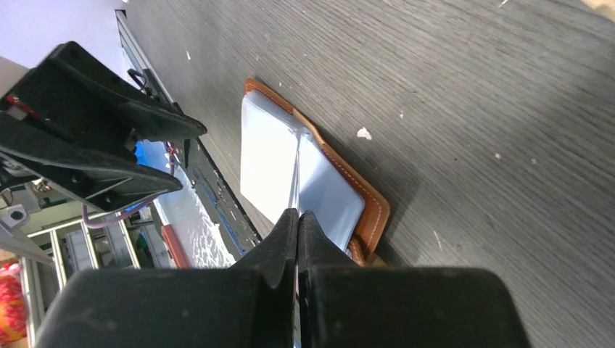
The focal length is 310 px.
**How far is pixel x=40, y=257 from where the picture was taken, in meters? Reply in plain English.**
Seen from the camera, pixel x=40, y=257 lies at a depth of 0.927 m.

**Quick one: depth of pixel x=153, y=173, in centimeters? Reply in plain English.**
The camera sees pixel x=153, y=173 at a depth of 22.9 cm.

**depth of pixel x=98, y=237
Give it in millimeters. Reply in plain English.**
From the lens, pixel x=98, y=237 is about 4194 mm away.

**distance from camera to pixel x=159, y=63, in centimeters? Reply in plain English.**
The range from the camera to pixel x=159, y=63 is 47.5 cm.

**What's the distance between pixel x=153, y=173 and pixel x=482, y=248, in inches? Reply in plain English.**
The segment joining pixel x=153, y=173 and pixel x=482, y=248 has a length of 8.4 in.

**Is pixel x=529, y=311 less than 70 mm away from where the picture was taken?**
No.

